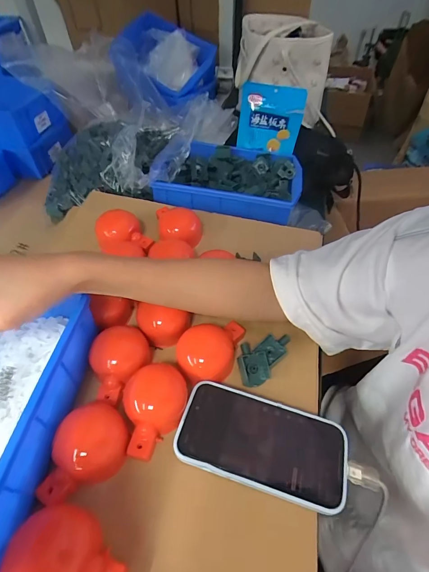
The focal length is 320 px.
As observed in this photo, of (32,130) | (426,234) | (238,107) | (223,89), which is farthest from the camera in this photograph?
(223,89)

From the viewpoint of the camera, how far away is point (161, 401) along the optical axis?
29.6 centimetres

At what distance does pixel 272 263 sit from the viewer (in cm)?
33.4

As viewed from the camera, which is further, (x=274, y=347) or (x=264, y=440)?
(x=274, y=347)

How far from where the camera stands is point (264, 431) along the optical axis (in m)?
0.293

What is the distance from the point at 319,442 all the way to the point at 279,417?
0.040 meters

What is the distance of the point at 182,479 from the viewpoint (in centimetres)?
27.1

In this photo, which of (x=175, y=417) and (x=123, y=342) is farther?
(x=123, y=342)

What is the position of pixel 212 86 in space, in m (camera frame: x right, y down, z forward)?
(-0.006, -0.550, 0.874)

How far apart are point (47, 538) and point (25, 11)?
1.296 meters

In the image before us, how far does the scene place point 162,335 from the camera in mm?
352

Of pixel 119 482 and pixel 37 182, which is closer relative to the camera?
pixel 119 482

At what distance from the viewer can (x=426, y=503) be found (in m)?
0.260

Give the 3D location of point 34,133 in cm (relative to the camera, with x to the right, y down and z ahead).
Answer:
(-37.5, -31.9, 66.0)

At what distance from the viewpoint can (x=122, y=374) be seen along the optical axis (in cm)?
31.7

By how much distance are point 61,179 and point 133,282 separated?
15.64 inches

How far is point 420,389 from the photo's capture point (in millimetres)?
253

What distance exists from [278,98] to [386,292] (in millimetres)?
460

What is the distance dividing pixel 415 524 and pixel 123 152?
1.833 feet

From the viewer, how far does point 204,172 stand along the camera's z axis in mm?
591

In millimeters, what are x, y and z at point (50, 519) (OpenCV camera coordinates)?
(-122, 174, 236)

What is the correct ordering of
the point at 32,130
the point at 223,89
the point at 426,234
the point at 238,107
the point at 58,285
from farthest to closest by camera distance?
the point at 223,89, the point at 238,107, the point at 32,130, the point at 58,285, the point at 426,234

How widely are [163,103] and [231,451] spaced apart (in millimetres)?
806
